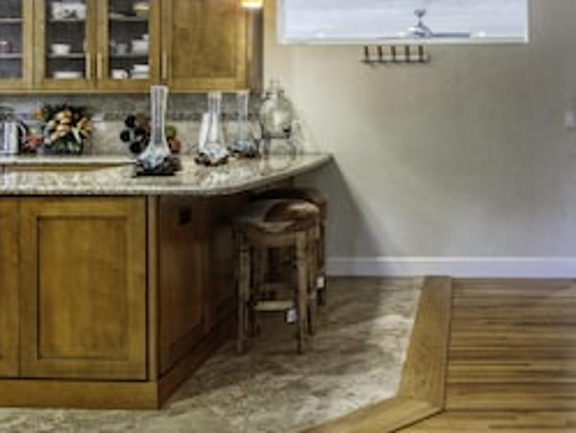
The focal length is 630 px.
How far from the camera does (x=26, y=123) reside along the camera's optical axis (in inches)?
213

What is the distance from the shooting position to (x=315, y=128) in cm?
482

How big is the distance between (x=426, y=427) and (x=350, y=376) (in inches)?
22.6

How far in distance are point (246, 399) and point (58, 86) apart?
2.96 m

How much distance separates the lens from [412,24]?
463 centimetres

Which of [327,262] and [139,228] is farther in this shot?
[327,262]

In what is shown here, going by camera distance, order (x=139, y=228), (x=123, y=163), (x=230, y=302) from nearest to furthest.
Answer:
(x=139, y=228)
(x=230, y=302)
(x=123, y=163)

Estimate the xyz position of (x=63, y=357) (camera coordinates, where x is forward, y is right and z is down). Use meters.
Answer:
(3.04, -0.88, 0.55)

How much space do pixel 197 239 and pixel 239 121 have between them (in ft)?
5.93

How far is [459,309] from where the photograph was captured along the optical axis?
13.0ft

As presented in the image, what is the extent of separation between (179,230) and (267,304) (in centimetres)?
65

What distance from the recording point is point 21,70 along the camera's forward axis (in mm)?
5019

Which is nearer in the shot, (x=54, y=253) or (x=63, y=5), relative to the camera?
(x=54, y=253)

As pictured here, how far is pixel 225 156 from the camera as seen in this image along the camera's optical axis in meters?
3.79

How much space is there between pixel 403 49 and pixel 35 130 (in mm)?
2884

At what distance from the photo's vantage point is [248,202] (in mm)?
3995

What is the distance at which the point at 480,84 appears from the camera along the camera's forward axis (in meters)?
4.45

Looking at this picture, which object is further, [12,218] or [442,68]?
[442,68]

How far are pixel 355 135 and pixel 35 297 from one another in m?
2.48

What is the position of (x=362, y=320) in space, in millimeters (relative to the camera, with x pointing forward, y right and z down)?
(3870, 466, 596)

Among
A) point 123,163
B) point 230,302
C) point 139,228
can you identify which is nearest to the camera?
point 139,228

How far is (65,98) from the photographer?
17.5ft

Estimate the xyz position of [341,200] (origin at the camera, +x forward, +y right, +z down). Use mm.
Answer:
(4833, 426, -135)
